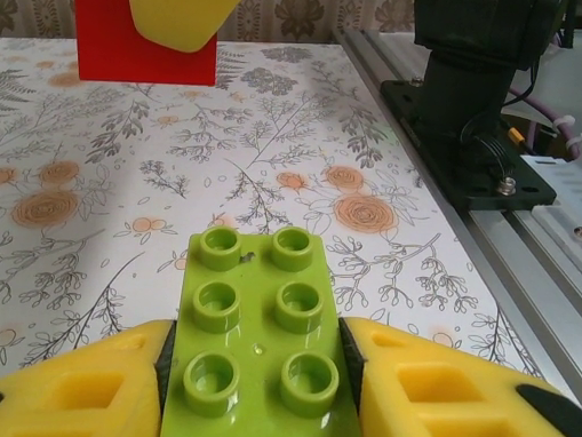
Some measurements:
> Moving the green brick at (258, 384) toward the red lego brick at (113, 53): up or down, as seen in the picture?
[A] down [B] up
[B] up
> Toward which side of the frame must the red lego brick at (113, 53) be moved to get to the green brick at (258, 384)? Choose left or right.
[A] right [B] left
[A] right
